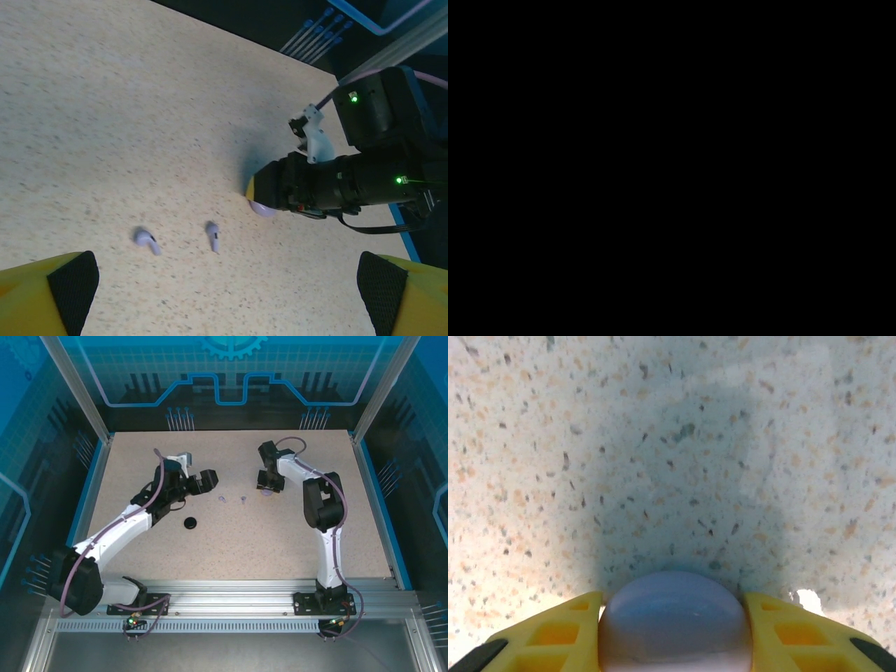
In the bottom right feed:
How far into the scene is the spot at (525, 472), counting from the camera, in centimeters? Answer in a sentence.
It's 9.0 cm away.
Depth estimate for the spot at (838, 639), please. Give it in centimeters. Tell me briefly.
Roughly 6.2 cm.
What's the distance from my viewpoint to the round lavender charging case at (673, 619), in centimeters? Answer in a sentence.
That's 7.2 cm.
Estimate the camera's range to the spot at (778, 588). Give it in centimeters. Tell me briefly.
9.2 cm.
